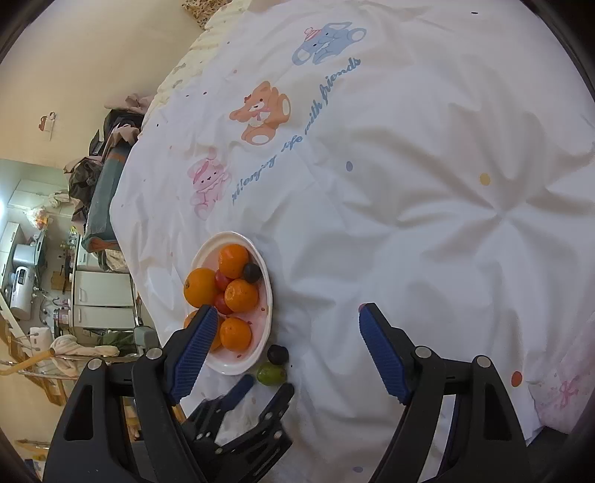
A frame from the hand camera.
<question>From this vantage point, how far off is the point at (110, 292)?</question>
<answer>200.8 cm.</answer>
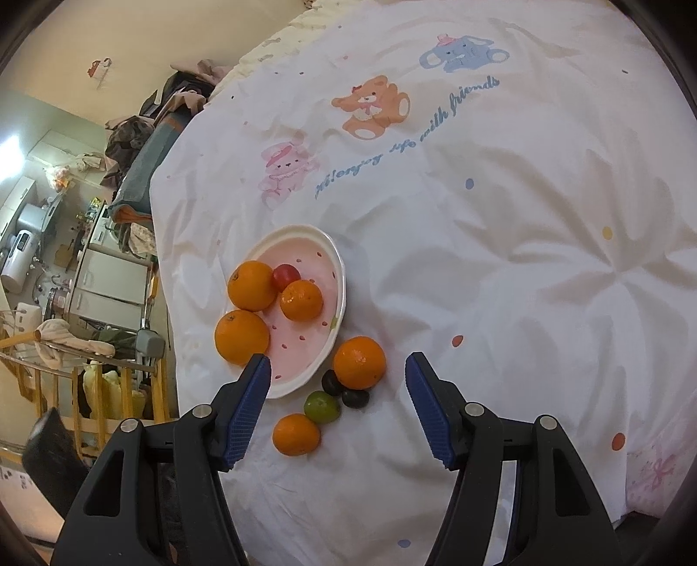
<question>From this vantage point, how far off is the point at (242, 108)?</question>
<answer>53.3 cm.</answer>
